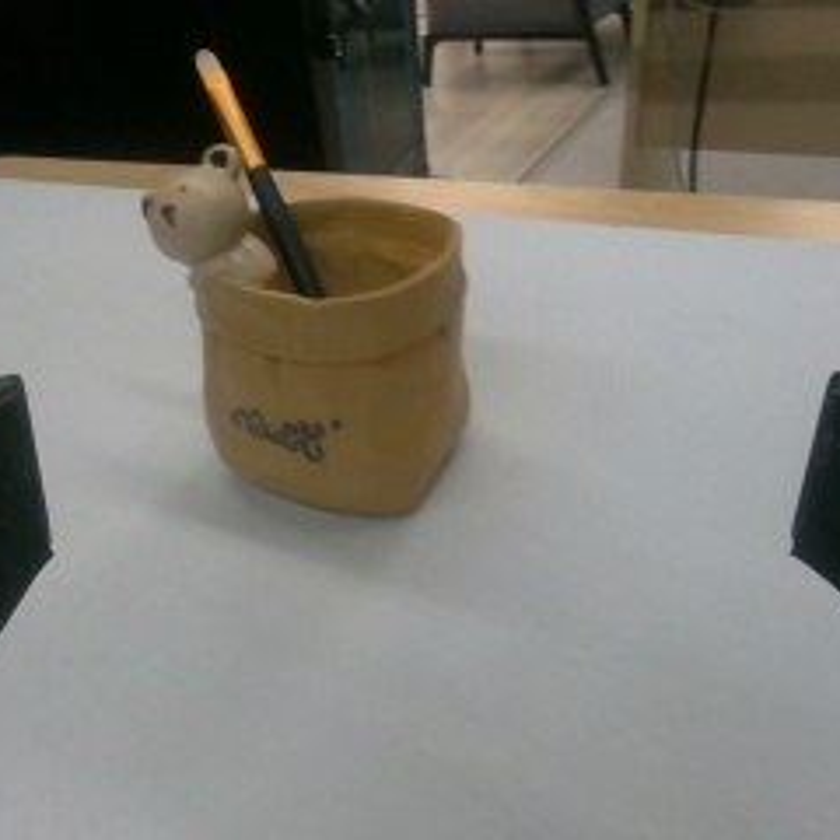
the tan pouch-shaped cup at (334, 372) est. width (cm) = 7.5
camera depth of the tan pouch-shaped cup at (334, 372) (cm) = 20.3
